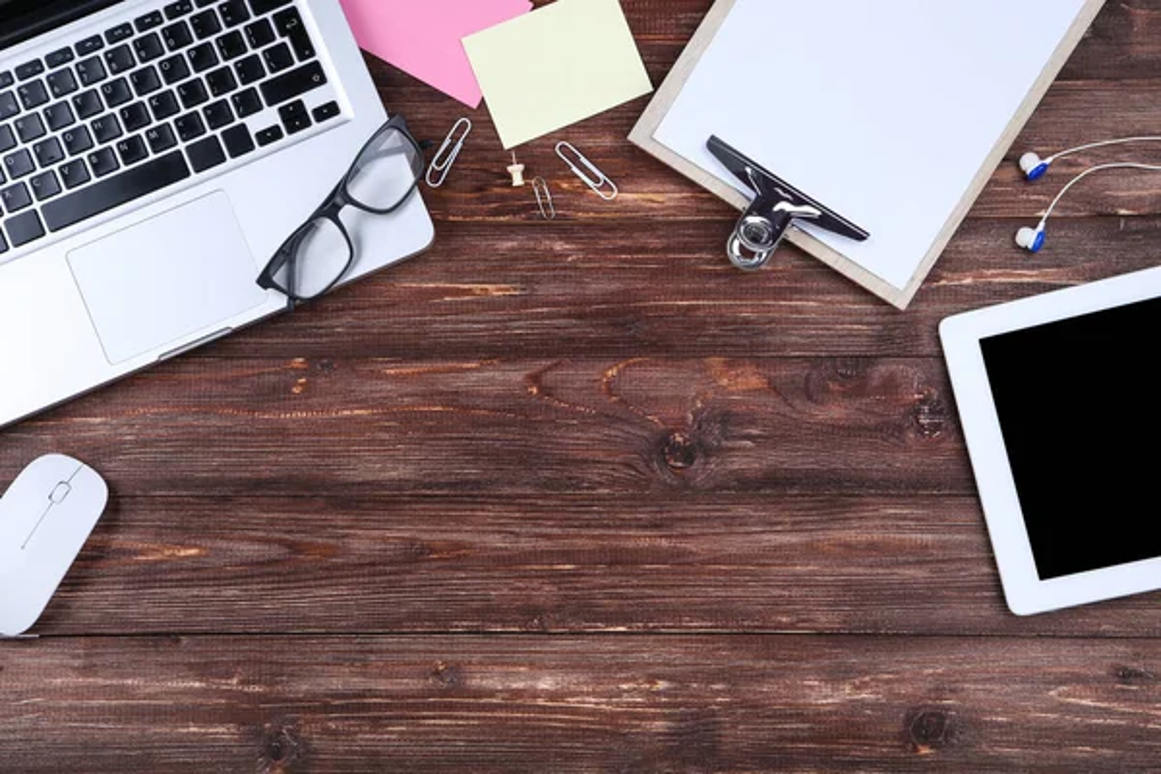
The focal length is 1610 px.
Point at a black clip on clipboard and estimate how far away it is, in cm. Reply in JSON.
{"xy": [773, 211], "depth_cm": 101.6}
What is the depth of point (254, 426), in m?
1.06
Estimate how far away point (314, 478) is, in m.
1.05
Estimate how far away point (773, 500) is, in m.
1.05
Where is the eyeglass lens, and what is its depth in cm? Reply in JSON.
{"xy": [314, 260], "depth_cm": 101.6}
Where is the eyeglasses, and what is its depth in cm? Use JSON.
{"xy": [326, 227], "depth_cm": 101.5}
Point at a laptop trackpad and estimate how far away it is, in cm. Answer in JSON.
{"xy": [167, 277], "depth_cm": 102.1}
